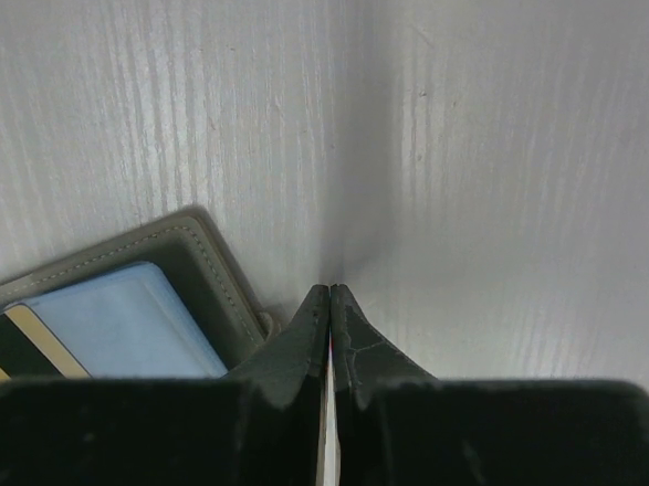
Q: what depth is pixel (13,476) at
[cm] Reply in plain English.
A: Approximately 3.1 centimetres.
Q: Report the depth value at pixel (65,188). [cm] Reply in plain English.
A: 13.9 centimetres or so.
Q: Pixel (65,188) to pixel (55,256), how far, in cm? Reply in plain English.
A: Straight line: 2.4 centimetres.
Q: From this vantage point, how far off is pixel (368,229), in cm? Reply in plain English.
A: About 14.5 centimetres from the camera.
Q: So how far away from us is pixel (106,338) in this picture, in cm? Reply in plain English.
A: Maybe 15.6 centimetres.
